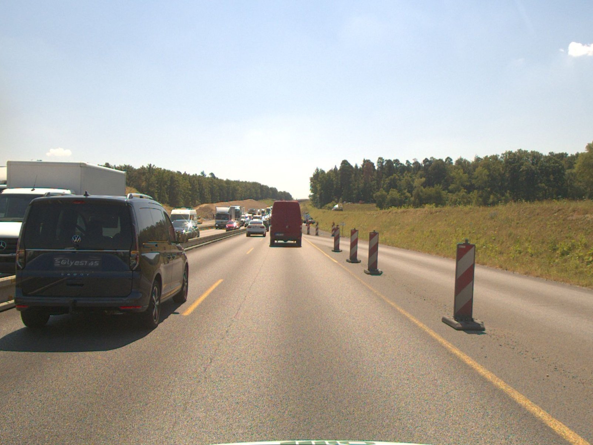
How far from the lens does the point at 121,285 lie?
271 inches

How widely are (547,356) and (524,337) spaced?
1.11 m

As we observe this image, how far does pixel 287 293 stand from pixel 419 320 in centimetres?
388

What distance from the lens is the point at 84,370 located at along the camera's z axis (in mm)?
6111

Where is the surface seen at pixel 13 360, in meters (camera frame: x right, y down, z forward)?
(-3.02, 1.40, 6.40)

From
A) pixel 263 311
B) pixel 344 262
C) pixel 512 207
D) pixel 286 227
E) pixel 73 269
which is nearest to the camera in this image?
pixel 73 269

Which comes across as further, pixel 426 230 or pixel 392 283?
pixel 426 230

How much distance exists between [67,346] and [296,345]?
272cm

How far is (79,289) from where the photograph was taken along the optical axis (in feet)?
22.1

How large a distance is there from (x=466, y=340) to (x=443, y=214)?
1707 inches

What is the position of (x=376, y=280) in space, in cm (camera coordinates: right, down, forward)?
(208, 144, 1554)

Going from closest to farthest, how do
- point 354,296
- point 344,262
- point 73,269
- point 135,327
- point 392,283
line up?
point 73,269 → point 135,327 → point 354,296 → point 392,283 → point 344,262

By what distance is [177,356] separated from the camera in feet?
21.8

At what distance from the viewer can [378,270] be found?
18.0m

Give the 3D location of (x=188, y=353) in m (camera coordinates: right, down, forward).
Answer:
(-1.26, 1.45, 6.95)

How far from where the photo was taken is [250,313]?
996 cm

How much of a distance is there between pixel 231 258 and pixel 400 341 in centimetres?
1617

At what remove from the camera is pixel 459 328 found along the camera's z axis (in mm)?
8628

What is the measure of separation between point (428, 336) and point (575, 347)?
5.84 feet

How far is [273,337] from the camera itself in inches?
306

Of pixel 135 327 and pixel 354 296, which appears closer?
pixel 135 327

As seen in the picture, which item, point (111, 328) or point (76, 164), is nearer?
point (111, 328)

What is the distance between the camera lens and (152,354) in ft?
22.0
